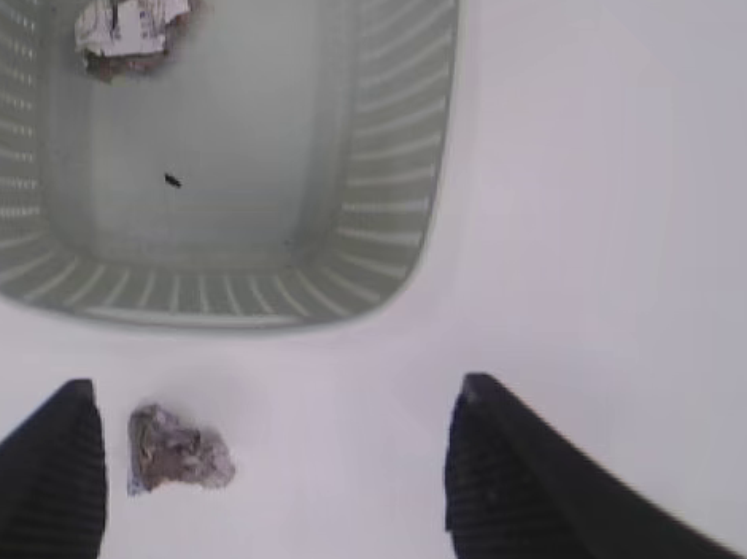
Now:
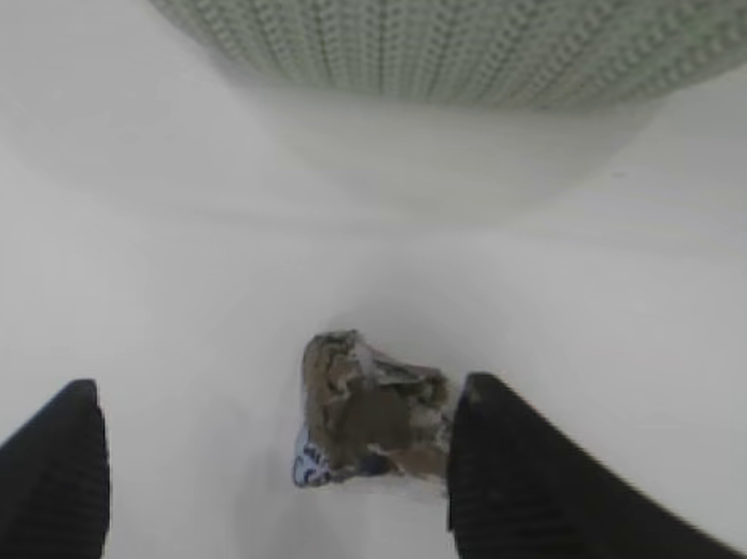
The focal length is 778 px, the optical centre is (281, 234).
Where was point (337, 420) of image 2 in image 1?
[146, 468]
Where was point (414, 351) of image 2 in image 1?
[187, 412]
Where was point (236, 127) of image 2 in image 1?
hidden
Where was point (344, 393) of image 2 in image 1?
[149, 457]
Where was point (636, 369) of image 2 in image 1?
[296, 409]
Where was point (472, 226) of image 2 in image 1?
[215, 342]
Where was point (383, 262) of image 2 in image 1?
[169, 366]
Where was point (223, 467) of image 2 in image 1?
hidden
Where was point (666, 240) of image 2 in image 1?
[311, 342]
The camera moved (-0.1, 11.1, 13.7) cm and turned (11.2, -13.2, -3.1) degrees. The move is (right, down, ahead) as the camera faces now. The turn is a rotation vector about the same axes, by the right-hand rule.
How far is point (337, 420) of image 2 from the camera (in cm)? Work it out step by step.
Same point in image 1: (146, 468)
Lens distortion: small
With the camera's turn undone = (146, 468) rotated by (-11.2, 13.2, 3.1) degrees = (306, 638)
Parallax in y = 638 - 420 = 218 px
Pixels from centre = 638 - 234 = 404 px
Depth = (focal length * move down - pixels from centre * move ahead) / parallax = (778 * 11.1 - 404 * 13.7) / 218 = (8635.8 - 5534.8) / 218 = 3101 / 218 = 14.2 cm
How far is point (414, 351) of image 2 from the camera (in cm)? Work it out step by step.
Same point in image 1: (187, 412)
Lens distortion: small
With the camera's turn undone = (187, 412) rotated by (-11.2, 13.2, 3.1) degrees = (353, 581)
Parallax in y = 581 - 351 = 230 px
Pixels from centre = 581 - 234 = 347 px
Depth = (focal length * move down - pixels from centre * move ahead) / parallax = (778 * 11.1 - 347 * 13.7) / 230 = (8635.8 - 4753.9) / 230 = 3881.9 / 230 = 16.9 cm
